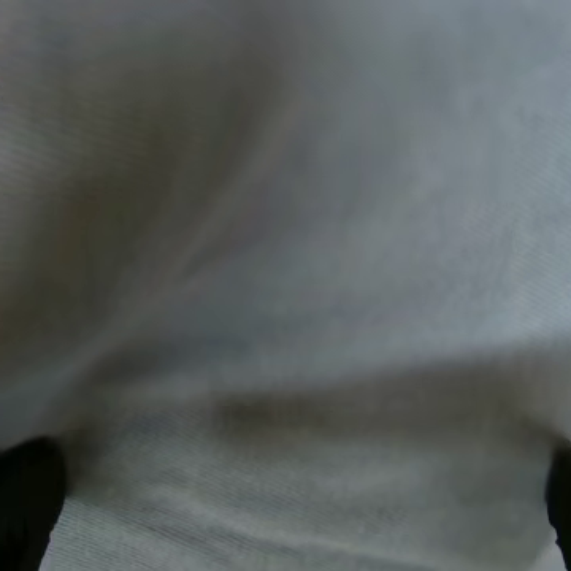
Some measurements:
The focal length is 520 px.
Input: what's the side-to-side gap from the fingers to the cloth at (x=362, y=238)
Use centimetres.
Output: 1.0 to the right
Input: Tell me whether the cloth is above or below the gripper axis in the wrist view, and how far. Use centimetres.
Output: 4.1 up
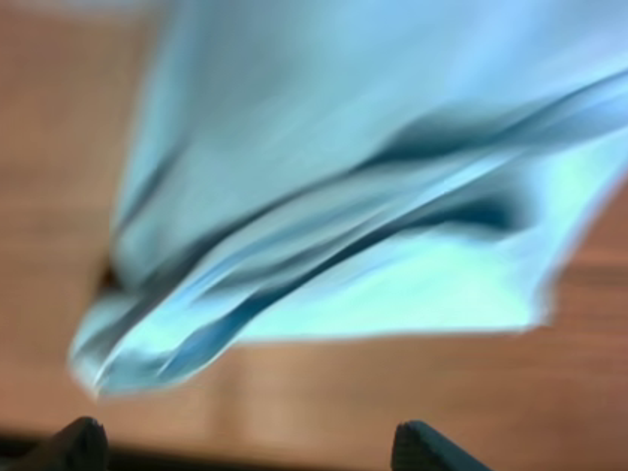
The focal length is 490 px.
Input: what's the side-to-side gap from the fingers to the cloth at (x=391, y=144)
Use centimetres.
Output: 4.3 to the right
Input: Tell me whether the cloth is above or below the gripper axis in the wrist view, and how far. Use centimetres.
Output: 4.4 up
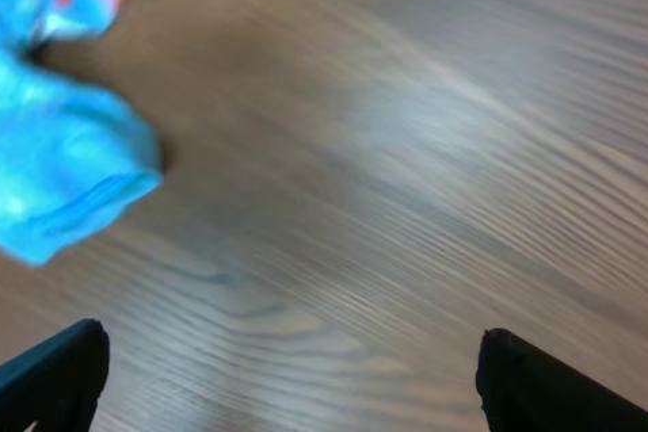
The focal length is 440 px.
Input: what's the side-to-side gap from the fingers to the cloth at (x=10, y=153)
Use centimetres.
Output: 14.7 to the left
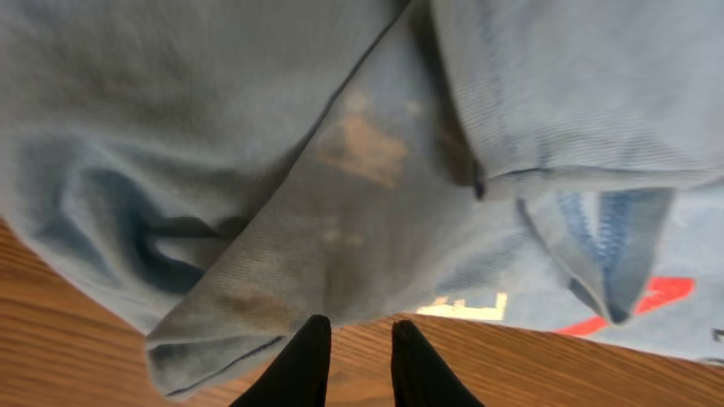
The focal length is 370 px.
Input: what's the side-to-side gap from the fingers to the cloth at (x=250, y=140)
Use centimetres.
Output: 3.2 to the left
